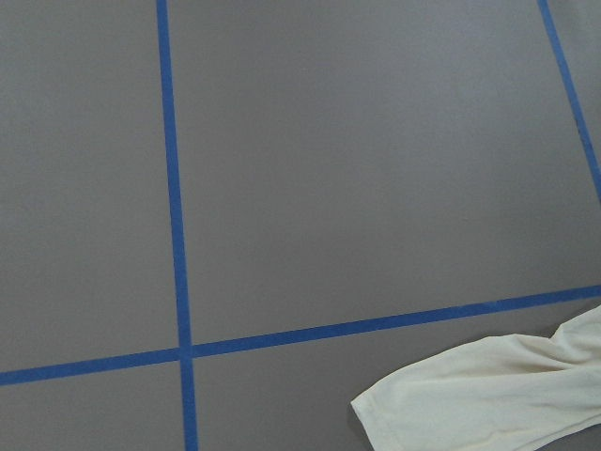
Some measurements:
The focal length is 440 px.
Q1. How far off is the surface at <419, 201> from whoever took this picture?
Options: 40 centimetres | 20 centimetres
A1. 40 centimetres

Q2. Where along the depth axis is the surface at <381, 267>, counting from the camera?
Options: 38 centimetres | 18 centimetres | 9 centimetres
A2. 38 centimetres

Q3. Please determine how far apart the surface at <162, 84> and the surface at <338, 398> are.
Options: 32 centimetres | 16 centimetres | 8 centimetres | 62 centimetres
A3. 32 centimetres

